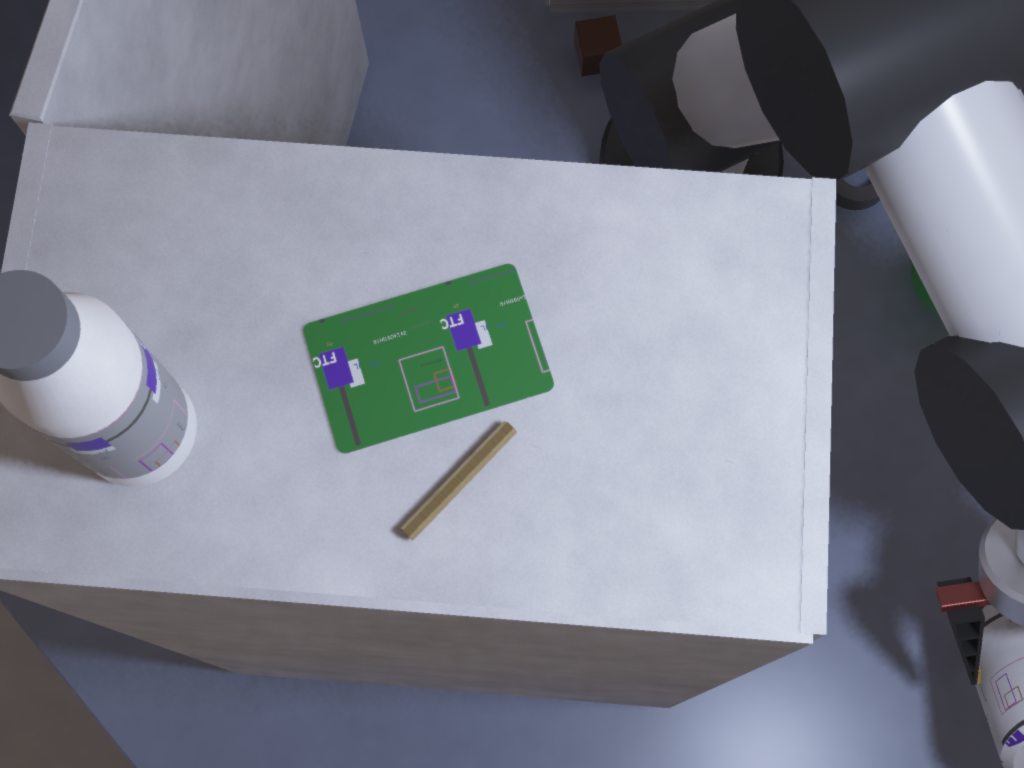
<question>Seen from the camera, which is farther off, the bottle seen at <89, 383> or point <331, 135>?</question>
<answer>point <331, 135></answer>
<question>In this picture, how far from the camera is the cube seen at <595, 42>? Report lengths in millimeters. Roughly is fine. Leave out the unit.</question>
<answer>1137</answer>
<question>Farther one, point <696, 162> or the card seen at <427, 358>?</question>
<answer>point <696, 162></answer>
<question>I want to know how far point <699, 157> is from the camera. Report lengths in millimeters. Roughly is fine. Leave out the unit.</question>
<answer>965</answer>
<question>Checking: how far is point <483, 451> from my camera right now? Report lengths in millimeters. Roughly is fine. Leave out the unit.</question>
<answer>534</answer>
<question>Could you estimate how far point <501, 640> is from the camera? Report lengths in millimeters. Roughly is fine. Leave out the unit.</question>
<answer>609</answer>
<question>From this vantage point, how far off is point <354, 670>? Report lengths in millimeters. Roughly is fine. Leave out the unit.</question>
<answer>896</answer>
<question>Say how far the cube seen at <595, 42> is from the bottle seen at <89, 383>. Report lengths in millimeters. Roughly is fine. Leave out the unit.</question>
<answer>776</answer>
